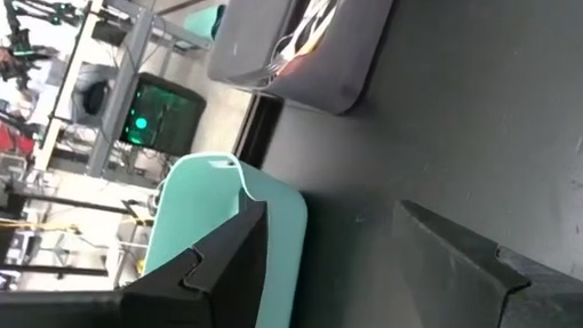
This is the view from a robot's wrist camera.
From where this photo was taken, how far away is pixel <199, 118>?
2.74 m

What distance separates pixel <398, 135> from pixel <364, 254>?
0.09 m

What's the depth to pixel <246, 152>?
0.41 m

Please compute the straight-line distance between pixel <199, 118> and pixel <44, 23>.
1.35 m

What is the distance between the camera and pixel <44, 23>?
2.71 m

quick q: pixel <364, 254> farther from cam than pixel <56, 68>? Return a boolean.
False

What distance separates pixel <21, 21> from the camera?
2.67 m

